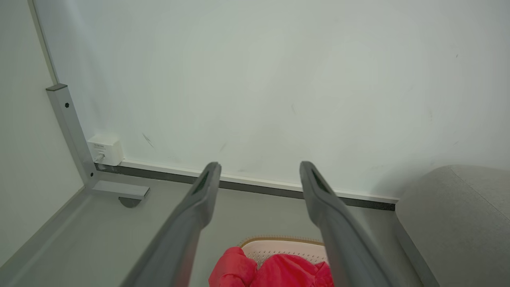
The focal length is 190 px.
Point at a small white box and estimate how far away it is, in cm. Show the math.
Position in the image: (105, 148)
Endpoints: (101, 134), (109, 165)
Apparent span = √((109 − 101)² + (165 − 134)²) = 32 px
Physical span ≈ 10.9 cm
Depth = focal length × physical span / apparent span = 190 × 10.9 / 32 = 64.7 cm
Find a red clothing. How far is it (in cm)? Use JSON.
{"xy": [285, 270], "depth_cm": 45.7}
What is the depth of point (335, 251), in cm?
6.5
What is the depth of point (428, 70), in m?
0.53
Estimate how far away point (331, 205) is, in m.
0.07
